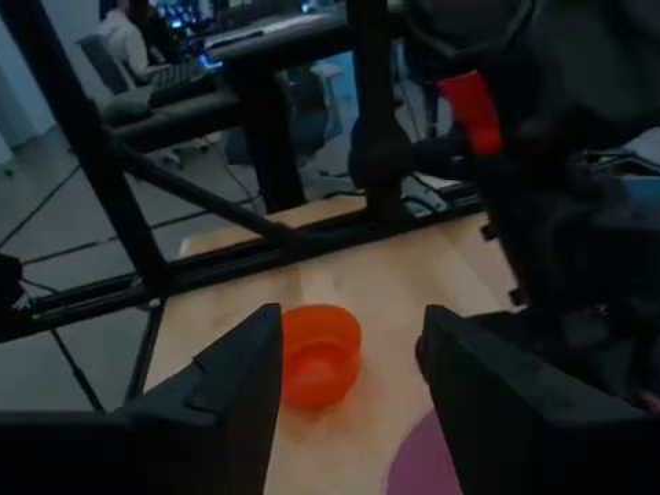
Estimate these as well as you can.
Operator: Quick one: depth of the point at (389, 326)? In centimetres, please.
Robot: ~52.1 centimetres
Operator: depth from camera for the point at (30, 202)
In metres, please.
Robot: ~3.534 metres
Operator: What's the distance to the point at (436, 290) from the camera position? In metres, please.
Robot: ~0.556 metres
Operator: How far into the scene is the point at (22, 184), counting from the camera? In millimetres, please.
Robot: ~4057 millimetres
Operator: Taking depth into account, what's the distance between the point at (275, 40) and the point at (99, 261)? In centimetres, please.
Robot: ~212.2 centimetres
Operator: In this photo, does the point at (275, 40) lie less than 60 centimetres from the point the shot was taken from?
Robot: no
